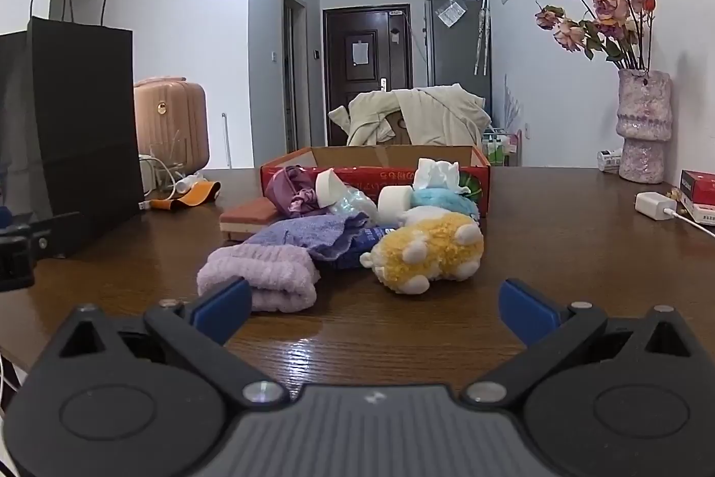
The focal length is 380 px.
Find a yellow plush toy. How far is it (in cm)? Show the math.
Position in the image: (442, 247)
Edge pixels: (374, 271), (482, 236)
Span in pixels = √((482 - 374)² + (271 - 236)²) = 114 px
Real span ≈ 9.8 cm
Depth = focal length · real span / span in pixels = 380 · 9.8 / 114 = 32.7 cm
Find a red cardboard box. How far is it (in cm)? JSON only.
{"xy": [368, 169], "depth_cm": 51.4}
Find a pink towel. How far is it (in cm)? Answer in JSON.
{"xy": [283, 275], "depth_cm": 28.7}
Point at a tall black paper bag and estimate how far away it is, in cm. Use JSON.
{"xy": [64, 125], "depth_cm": 38.1}
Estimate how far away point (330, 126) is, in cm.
499.4
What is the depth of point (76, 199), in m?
0.409
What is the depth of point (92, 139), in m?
0.449
